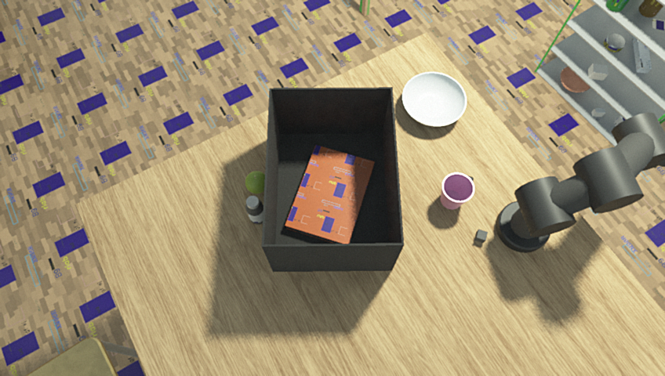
Less than 2 feet between the lens and the bottle near (255, 210)?
Options: Yes | No
No

How far into the scene is point (608, 152), counting from the camera?
Options: 3 feet | 2 feet
3 feet

how far away is the bowl near (434, 99) from the camera in this shot
Options: 5 feet | 3 feet | 8 feet
5 feet

Estimate the camera's range to the book near (330, 196).
Options: 7 feet | 4 feet | 18 feet | 11 feet
4 feet

Find the depth of the cup near (456, 190).
Options: 26 feet | 4 feet | 14 feet | 8 feet
4 feet

